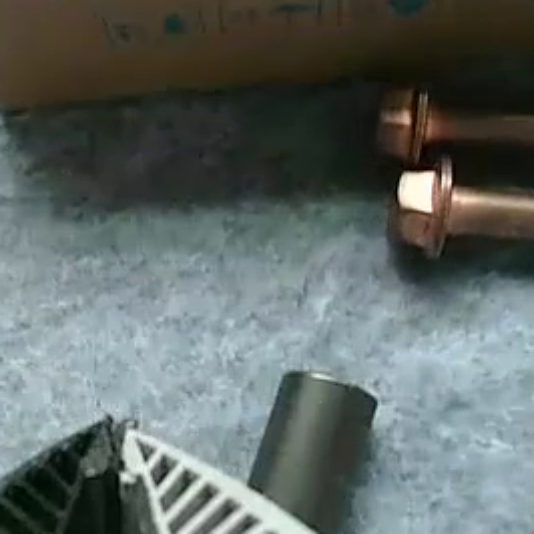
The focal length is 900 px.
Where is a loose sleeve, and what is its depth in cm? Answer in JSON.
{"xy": [312, 448], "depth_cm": 15.4}
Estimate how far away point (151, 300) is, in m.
0.185
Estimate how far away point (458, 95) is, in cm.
18.8
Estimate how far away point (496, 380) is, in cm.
16.7
